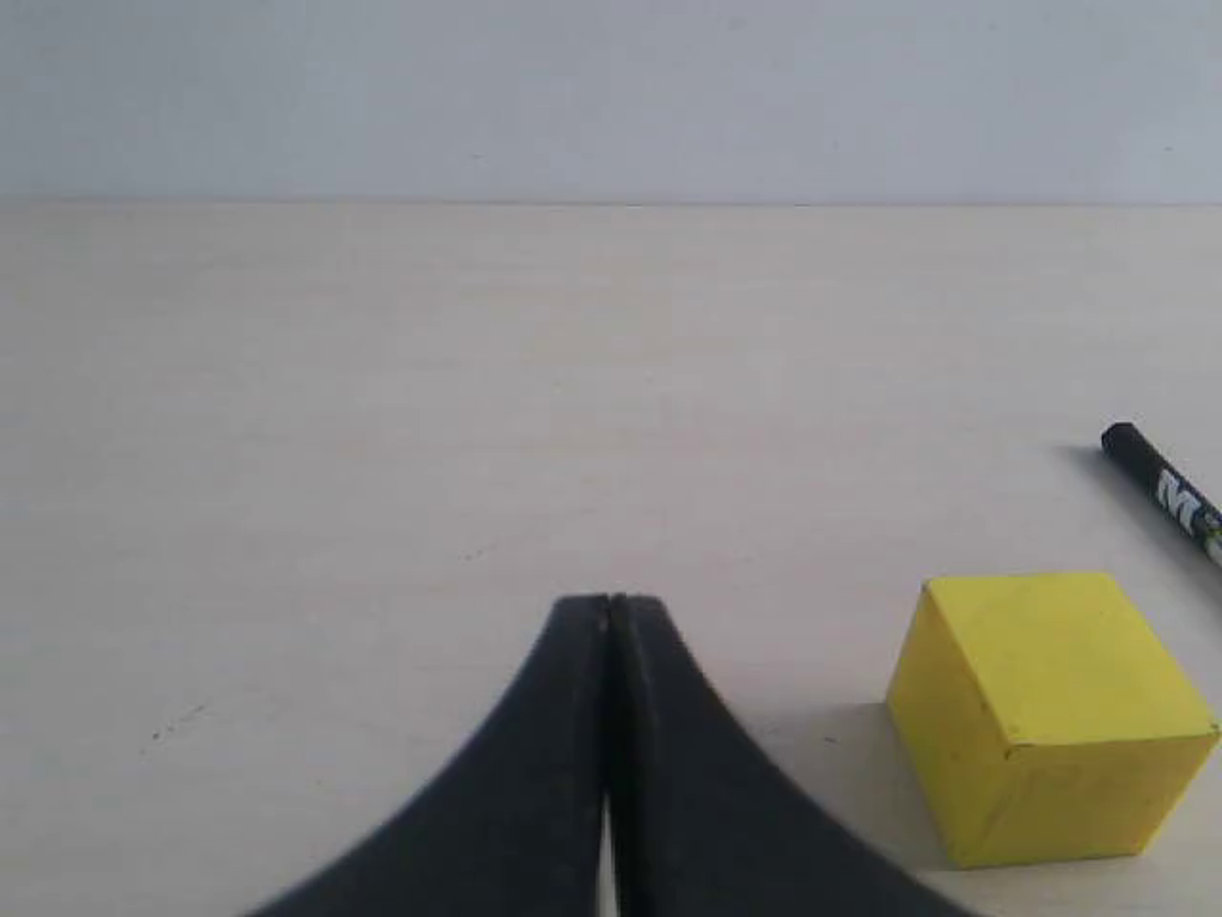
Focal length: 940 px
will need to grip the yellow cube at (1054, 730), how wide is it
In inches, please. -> Maybe 3.6 inches.
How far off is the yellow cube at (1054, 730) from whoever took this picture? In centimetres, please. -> Its depth is about 24.8 centimetres.
